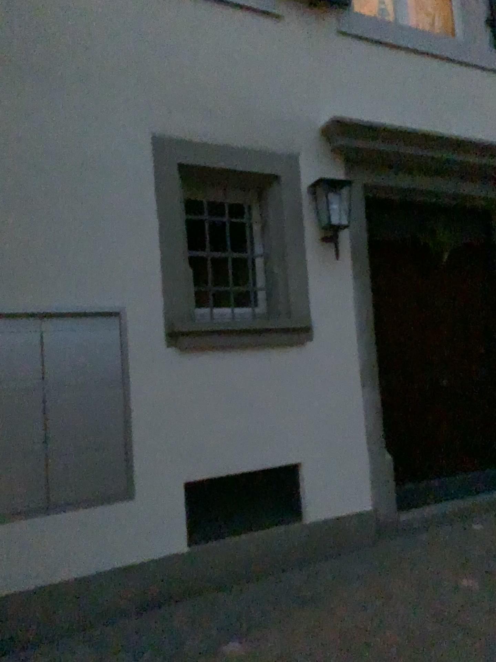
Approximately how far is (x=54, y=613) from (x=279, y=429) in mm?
1532

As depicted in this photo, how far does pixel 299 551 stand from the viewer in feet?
10.9

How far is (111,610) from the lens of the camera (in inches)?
109

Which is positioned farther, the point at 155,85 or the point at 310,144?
the point at 310,144

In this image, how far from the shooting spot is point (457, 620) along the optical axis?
2.56 metres

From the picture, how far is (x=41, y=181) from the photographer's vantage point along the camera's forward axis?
2855 millimetres

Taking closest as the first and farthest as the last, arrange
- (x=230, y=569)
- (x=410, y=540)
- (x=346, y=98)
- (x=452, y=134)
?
(x=230, y=569) < (x=410, y=540) < (x=346, y=98) < (x=452, y=134)

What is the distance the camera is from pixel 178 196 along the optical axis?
3266 millimetres

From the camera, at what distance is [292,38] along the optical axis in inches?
144

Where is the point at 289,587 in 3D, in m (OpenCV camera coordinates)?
(0.23, 1.44, 3.00)

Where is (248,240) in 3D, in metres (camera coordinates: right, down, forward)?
(0.01, -0.56, 3.69)

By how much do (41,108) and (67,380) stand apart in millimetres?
1442

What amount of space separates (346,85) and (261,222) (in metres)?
1.18

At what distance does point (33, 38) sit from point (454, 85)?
10.3 ft

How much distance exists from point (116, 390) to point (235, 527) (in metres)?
1.14

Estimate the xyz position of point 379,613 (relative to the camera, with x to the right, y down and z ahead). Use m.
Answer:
(0.65, 1.42, 2.69)

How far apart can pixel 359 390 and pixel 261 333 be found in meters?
0.84

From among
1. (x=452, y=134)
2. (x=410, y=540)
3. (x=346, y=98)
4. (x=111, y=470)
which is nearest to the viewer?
(x=111, y=470)

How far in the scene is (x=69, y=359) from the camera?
282 cm

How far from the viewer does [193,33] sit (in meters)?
3.35

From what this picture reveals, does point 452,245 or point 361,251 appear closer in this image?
point 361,251

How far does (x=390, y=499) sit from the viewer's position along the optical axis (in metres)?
3.72

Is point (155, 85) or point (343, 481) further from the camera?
point (343, 481)
